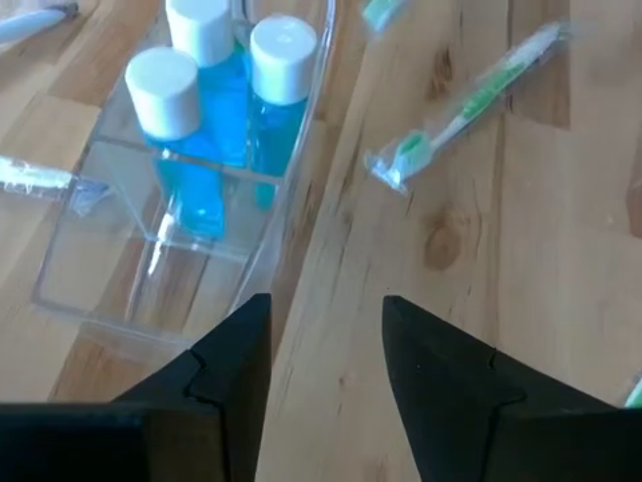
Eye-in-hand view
Straight-line distance, point (28, 99) to point (490, 180)?
(A) 0.11 meters
(B) 0.17 meters
(C) 0.27 meters
(D) 0.07 meters
Answer: C
If I'm looking through this camera, how far away is point (183, 98)?
(A) 0.13 meters
(B) 0.07 meters
Answer: A
Please determine how far apart point (80, 225) and point (117, 263) are. Round it.
Answer: 0.03 meters.
Which object has the greater depth, point (483, 218) or point (534, 406)?
(A) point (483, 218)
(B) point (534, 406)
Answer: A
What's the depth to point (28, 99)?
(A) 0.04 meters
(B) 0.07 meters
(C) 0.23 meters
(D) 0.13 meters
Answer: C
depth of point (490, 180)
(A) 0.06 meters
(B) 0.12 meters
(C) 0.51 meters
(D) 0.25 meters
Answer: D
How far into the scene is point (80, 225), counting from the camera?
(A) 0.21 meters
(B) 0.10 meters
(C) 0.02 meters
(D) 0.05 meters
Answer: A
What's the z-distance of point (117, 263) from the camera?
(A) 0.09 meters
(B) 0.20 meters
Answer: B
